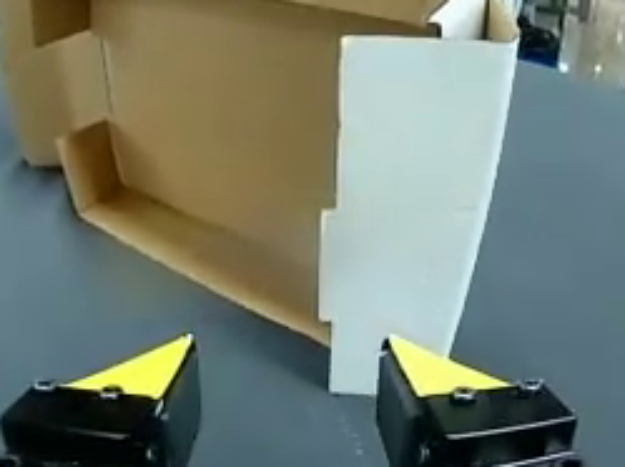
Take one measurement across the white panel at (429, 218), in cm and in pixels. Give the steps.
True size: about 4.1 cm
Edge pixels: (332, 207), (484, 225)
Size in the image = sqrt((484 - 332)^2 + (225 - 207)^2) = 153 px
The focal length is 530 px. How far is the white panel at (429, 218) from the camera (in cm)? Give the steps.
Distance from the camera = focal length * true size / size in the image = 530 * 4.1 / 153 = 14.2 cm
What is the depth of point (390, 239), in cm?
13.9
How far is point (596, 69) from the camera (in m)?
3.000
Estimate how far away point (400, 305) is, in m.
0.151
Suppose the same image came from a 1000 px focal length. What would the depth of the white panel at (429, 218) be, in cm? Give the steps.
Distance from the camera = focal length * true size / size in the image = 1000 * 4.1 / 153 = 26.8 cm
